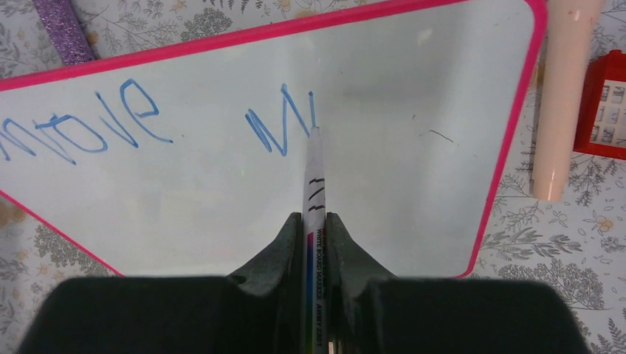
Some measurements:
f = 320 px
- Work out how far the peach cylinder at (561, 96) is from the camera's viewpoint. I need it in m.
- Approximately 0.319 meters.
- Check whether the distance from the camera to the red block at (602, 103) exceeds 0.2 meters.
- Yep.
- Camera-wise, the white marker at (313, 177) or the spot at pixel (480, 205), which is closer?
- The white marker at (313, 177).
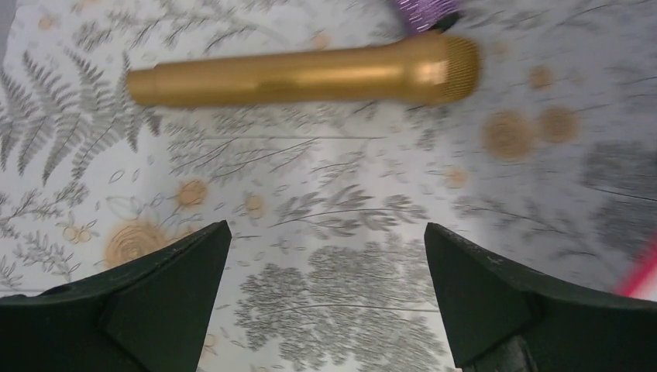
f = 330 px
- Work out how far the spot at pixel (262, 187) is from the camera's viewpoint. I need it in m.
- Approximately 0.237 meters.
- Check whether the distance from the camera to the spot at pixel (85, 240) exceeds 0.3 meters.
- Nope.
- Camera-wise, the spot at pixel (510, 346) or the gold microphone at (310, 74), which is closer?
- The spot at pixel (510, 346).
